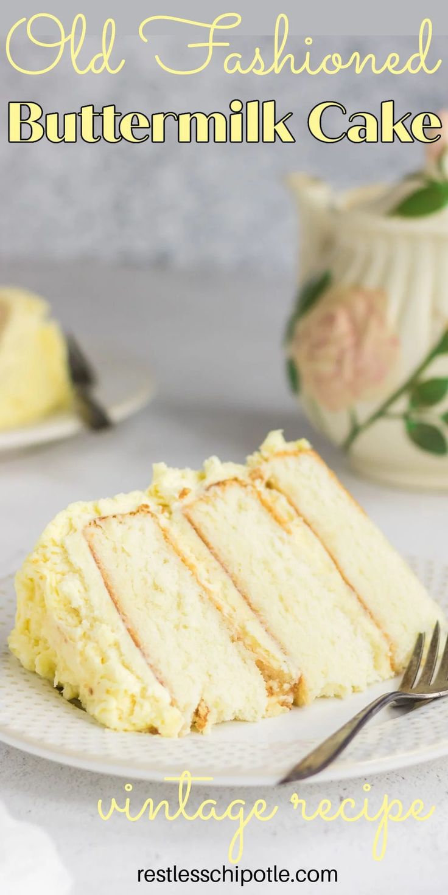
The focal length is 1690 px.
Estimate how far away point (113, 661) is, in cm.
43.6
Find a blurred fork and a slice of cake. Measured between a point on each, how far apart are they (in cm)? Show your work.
Blurred fork: at (84, 388), depth: about 71.4 cm
Slice of cake: at (217, 594), depth: about 47.3 cm
Offset in the image plane: about 8.8 cm
Depth offset = 71.4 - 47.3 = 24.1 cm
Straight-line distance = sqrt(offset in the image plane^2 + depth offset^2) = sqrt(8.8^2 + 24.1^2) = 25.7 cm
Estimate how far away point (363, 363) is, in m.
0.615
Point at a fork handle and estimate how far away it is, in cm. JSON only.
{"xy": [341, 737], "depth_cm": 41.8}
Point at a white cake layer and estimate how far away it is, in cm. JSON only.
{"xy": [175, 622], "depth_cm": 45.8}
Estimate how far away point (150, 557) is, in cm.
47.0
